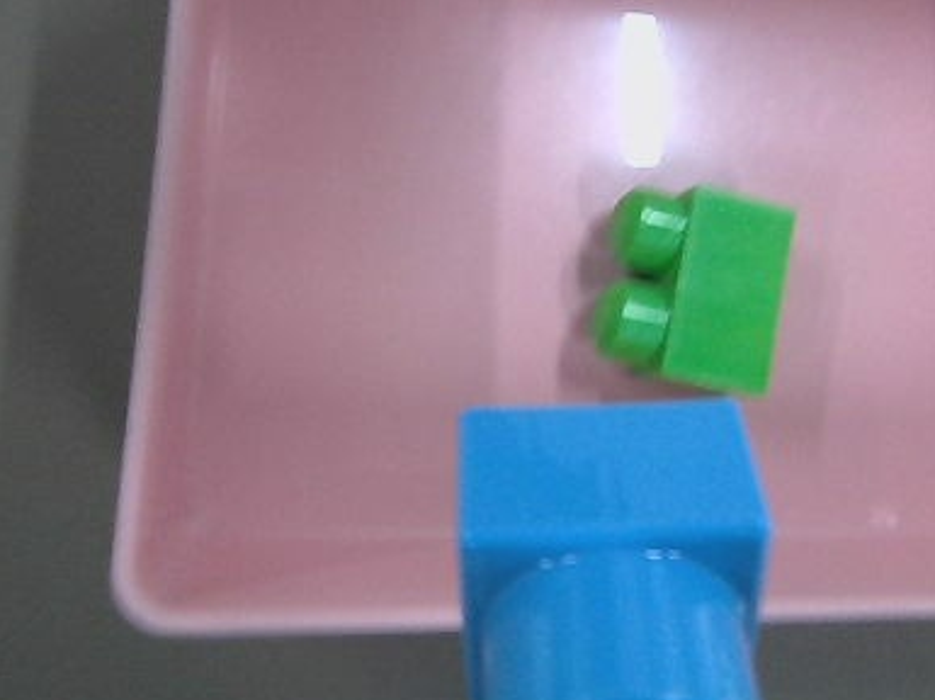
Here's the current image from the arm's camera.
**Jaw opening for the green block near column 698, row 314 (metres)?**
0.053 metres

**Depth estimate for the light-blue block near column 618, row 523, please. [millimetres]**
110 millimetres

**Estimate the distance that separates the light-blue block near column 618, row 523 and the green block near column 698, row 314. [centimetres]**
27.2 centimetres

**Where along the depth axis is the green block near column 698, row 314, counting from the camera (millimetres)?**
378 millimetres

